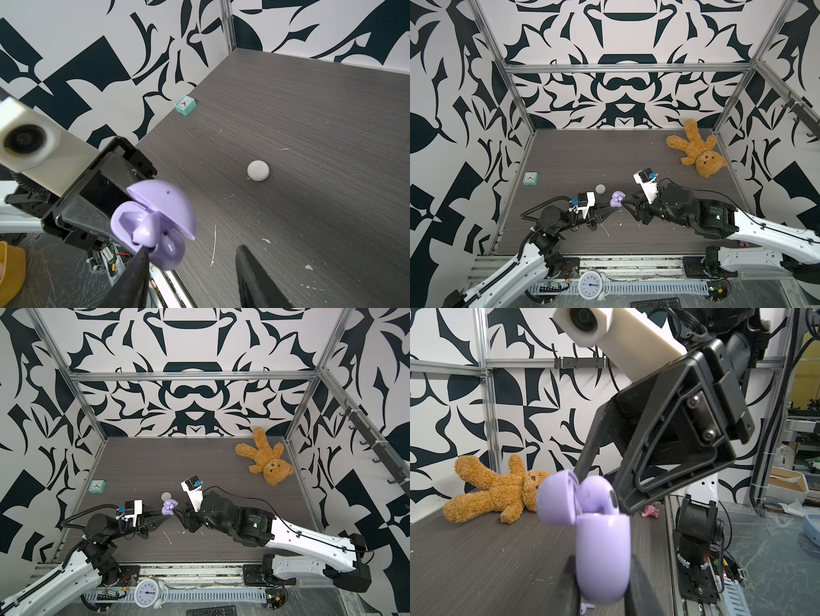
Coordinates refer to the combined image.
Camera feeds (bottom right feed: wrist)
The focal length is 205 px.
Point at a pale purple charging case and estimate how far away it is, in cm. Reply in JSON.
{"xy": [601, 554], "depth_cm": 6.7}
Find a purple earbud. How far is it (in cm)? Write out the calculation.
Location: (597, 495)
Opposite edges: (576, 495), (616, 495)
Size in the image = 616 - 576 = 40 px
Physical size ≈ 1.5 cm
Distance from the camera = focal length · physical size / size in the image = 205 · 1.5 / 40 = 7.7 cm
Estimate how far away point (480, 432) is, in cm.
84.9
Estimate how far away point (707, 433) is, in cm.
12.1
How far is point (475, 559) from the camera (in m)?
0.469
